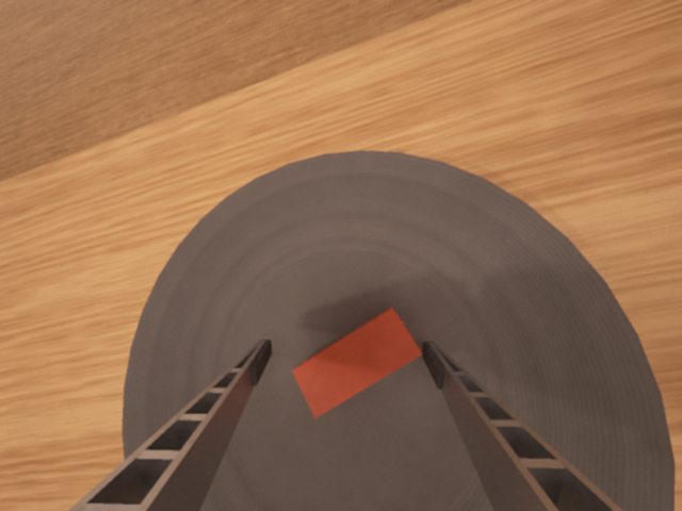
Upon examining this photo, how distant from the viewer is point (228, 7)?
47.30 inches

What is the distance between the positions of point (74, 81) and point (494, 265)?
7.525 feet

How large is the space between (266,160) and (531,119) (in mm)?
164

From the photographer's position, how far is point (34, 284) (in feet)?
0.63

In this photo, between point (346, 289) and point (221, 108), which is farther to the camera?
point (221, 108)

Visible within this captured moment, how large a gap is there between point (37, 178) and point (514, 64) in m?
0.39

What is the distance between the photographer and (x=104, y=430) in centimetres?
15.4

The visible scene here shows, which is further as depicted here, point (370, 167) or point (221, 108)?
point (221, 108)

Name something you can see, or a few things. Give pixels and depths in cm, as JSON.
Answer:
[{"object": "block", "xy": [356, 362], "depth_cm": 10.9}, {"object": "plate", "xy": [445, 287], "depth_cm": 12.2}]

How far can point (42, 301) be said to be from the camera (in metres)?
0.19

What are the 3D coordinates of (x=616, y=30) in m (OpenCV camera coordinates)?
(0.156, -0.128, 0.132)

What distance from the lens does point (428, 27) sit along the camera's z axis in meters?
0.16

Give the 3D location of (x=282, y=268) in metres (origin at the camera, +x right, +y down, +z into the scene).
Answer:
(-0.036, 0.008, 0.144)

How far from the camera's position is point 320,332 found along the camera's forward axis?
0.434 feet

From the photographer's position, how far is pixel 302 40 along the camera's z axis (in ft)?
3.48

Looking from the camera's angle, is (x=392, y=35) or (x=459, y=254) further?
(x=392, y=35)

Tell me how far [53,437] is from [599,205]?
36.5cm

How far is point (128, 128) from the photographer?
119.6 cm
